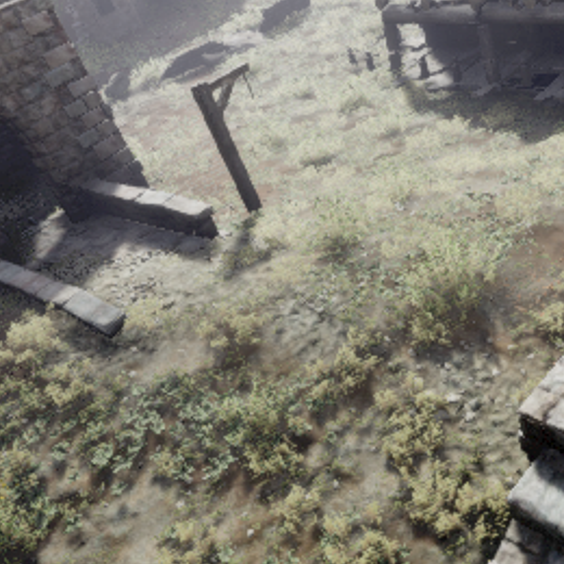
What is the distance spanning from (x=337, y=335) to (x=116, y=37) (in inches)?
950

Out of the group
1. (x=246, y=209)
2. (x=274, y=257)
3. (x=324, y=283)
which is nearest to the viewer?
(x=324, y=283)

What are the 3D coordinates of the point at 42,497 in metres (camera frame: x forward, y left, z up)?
(11.36, 3.35, -3.10)

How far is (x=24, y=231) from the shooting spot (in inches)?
786

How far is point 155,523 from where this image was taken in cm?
1044

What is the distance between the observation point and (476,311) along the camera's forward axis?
1181 centimetres

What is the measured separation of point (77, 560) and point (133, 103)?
19930 mm

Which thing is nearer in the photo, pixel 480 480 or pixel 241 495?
pixel 480 480

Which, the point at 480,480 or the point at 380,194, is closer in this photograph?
the point at 480,480

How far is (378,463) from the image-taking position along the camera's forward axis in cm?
1009

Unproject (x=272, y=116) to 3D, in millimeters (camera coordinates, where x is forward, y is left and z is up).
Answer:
(23455, 198, 5625)

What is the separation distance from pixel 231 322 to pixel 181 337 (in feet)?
2.91

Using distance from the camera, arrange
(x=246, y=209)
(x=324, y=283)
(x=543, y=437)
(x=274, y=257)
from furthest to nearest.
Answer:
(x=246, y=209) > (x=274, y=257) > (x=324, y=283) > (x=543, y=437)

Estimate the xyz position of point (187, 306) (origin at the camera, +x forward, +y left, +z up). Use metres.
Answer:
(13.58, 1.63, -0.41)

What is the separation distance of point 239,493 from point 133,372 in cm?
329

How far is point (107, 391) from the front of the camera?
1249 cm

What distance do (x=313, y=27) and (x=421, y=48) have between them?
6111 mm

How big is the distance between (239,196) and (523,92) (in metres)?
8.80

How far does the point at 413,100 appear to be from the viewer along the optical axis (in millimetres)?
21414

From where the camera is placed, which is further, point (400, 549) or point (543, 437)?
point (400, 549)

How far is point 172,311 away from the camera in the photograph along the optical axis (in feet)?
44.0

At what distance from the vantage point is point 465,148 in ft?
58.2

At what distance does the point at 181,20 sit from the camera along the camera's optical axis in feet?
105
